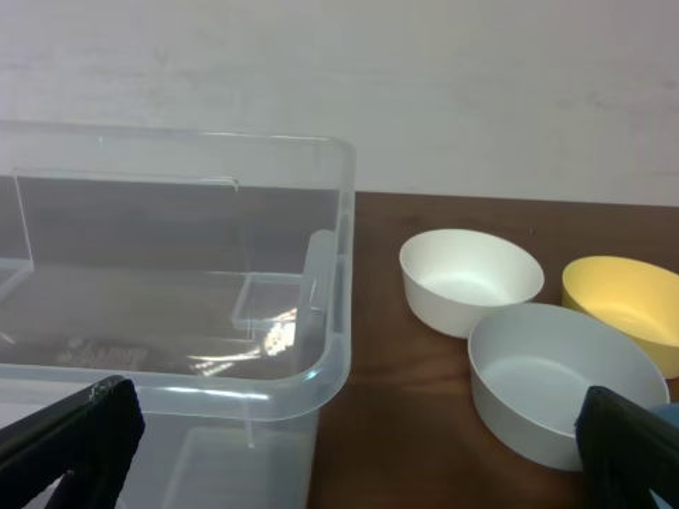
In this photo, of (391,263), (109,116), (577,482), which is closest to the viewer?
(577,482)

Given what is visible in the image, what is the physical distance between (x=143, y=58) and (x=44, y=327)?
0.328m

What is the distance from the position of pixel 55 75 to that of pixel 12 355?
14.60 inches

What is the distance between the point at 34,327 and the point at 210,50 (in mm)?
341

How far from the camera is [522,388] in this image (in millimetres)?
320

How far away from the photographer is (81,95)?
0.560m

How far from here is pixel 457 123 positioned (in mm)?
544

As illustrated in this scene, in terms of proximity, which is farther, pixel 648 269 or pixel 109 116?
pixel 109 116

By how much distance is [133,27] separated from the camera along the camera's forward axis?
515 mm

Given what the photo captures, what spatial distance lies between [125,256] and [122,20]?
0.286 meters

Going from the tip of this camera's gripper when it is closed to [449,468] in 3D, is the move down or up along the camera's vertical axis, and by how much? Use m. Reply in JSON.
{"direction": "down", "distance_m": 0.092}

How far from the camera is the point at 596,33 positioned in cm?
48.4

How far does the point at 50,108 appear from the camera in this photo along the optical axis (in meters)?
0.571

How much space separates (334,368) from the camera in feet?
0.529

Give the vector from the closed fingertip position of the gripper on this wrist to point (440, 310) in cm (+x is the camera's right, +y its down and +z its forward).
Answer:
(7.6, 0.9, 26.0)

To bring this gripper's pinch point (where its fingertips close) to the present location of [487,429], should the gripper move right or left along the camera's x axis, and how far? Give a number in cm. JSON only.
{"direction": "right", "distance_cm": 9.3}

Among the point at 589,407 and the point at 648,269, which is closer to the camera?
the point at 589,407

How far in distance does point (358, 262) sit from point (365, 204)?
0.433 ft

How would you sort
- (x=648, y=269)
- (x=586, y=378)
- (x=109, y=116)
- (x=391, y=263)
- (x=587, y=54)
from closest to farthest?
(x=586, y=378) → (x=648, y=269) → (x=391, y=263) → (x=587, y=54) → (x=109, y=116)

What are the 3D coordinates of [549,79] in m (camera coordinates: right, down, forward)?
(0.240, -0.199, 0.512)

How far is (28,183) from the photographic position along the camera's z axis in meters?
0.378

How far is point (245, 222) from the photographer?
38.3 cm

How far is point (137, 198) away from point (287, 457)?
0.236 metres

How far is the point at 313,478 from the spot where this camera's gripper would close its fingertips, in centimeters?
19.3

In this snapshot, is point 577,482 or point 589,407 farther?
point 577,482

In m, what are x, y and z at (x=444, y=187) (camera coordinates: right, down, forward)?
(0.137, -0.087, 0.590)

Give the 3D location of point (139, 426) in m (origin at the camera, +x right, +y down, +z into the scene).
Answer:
(-0.043, 0.037, 0.099)
